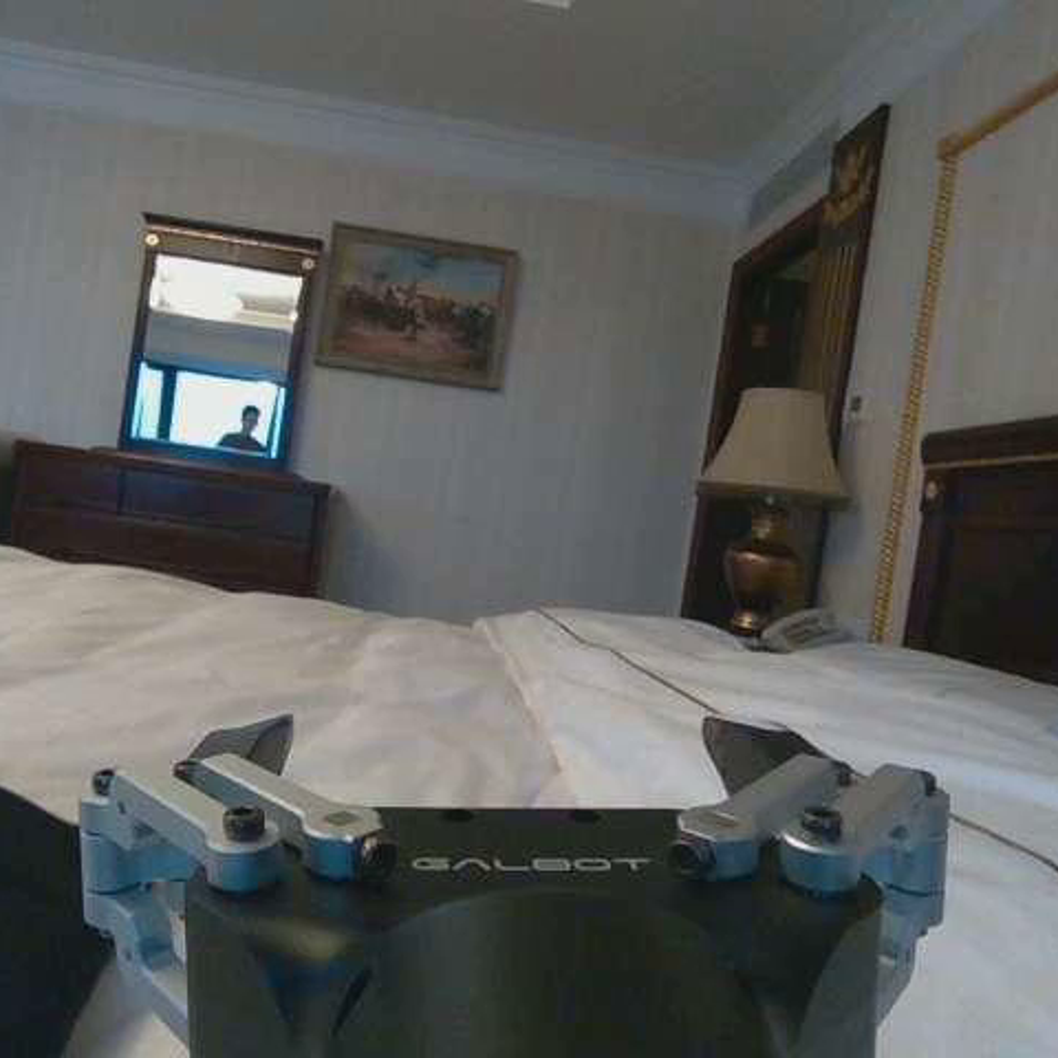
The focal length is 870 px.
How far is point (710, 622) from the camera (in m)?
3.624
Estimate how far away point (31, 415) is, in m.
3.598
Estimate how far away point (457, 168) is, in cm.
370.3
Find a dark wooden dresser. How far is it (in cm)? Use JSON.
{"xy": [241, 530], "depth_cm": 319.1}
